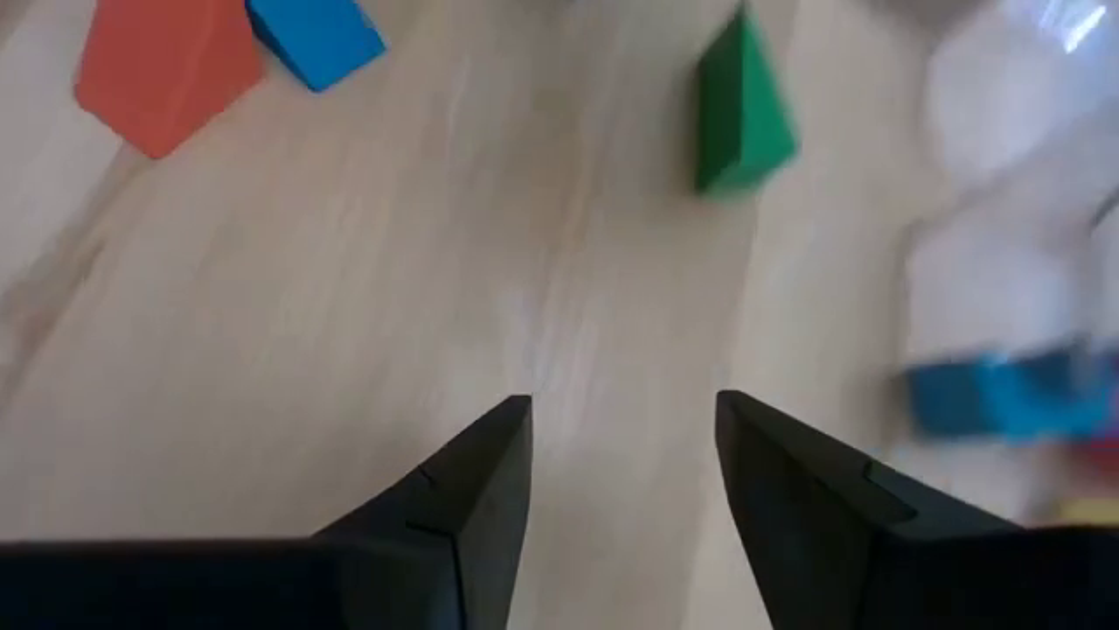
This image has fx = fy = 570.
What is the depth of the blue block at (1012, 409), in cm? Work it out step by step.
Physical span ≈ 2.6 cm
Edge pixels: (1009, 361), (1014, 439)
Apparent span = sqrt((1014 - 1009)^2 + (439 - 361)^2) = 78 px
Distance = focal length * physical span / apparent span = 570 * 2.6 / 78 = 19.0 cm
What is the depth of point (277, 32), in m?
0.17
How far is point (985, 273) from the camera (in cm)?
23.9
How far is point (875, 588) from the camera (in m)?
0.06
